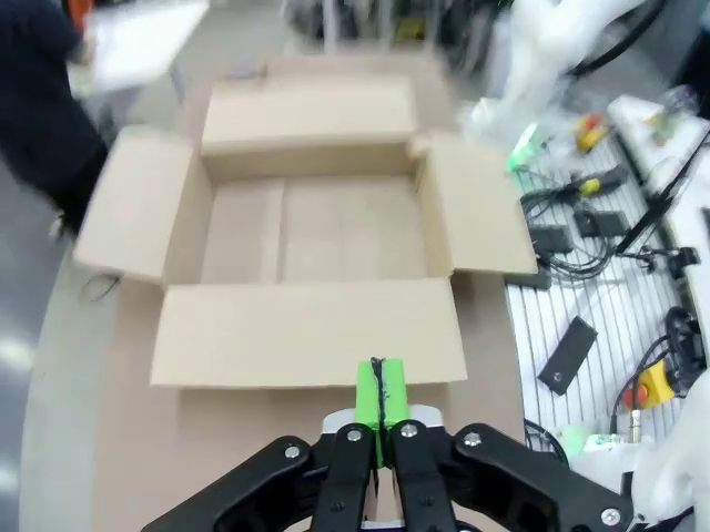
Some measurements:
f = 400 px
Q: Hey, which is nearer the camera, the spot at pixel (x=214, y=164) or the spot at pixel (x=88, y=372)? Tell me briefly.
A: The spot at pixel (x=214, y=164) is the nearer one.
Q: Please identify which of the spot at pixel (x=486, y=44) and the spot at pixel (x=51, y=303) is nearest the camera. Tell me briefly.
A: It's the spot at pixel (x=51, y=303).
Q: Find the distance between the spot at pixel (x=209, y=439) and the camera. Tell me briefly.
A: I'd say 0.47 meters.
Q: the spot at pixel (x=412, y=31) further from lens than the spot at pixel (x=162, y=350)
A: yes
